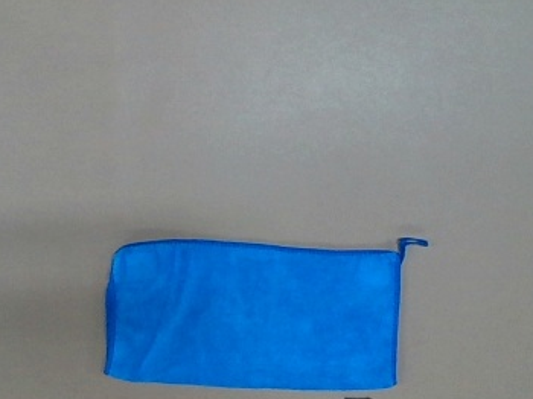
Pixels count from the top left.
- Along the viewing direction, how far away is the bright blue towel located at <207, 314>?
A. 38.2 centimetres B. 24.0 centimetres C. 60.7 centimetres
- C. 60.7 centimetres
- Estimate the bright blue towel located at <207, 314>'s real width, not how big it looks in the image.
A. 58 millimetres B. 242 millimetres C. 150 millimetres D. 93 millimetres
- C. 150 millimetres
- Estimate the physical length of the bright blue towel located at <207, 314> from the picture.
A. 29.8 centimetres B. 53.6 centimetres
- A. 29.8 centimetres
